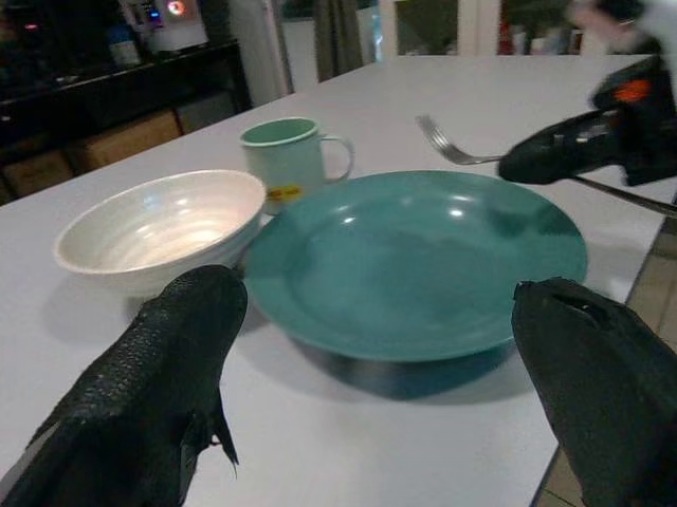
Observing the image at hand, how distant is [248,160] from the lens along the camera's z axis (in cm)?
39.4

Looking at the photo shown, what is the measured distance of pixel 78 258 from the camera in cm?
30.5

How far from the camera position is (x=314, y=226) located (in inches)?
14.04

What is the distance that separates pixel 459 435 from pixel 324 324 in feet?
0.319

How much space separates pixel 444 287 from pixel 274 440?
14.6 centimetres

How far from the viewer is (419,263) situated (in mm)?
316

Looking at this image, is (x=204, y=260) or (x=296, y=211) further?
(x=296, y=211)

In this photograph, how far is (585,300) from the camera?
80mm

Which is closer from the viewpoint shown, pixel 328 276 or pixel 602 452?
pixel 602 452

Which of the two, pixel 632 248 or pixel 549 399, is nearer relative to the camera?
pixel 549 399

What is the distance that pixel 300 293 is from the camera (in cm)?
29.5

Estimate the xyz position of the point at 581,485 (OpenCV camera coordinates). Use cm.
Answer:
(4.2, 4.0, 7.5)

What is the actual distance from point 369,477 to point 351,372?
6.1 centimetres

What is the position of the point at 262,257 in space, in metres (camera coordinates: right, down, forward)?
(-0.056, 0.001, 0.307)

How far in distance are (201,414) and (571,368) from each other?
6.6 cm

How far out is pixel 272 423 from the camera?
22.7 centimetres

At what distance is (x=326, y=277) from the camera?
1.035ft

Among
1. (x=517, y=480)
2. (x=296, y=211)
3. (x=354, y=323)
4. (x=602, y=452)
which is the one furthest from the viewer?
(x=296, y=211)

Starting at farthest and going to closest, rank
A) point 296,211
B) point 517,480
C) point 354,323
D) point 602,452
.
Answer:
1. point 296,211
2. point 354,323
3. point 517,480
4. point 602,452

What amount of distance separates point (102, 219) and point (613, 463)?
14.37 inches

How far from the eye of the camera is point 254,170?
1.302 ft

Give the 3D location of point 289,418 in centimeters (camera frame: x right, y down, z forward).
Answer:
(-2.8, 8.7, 22.8)
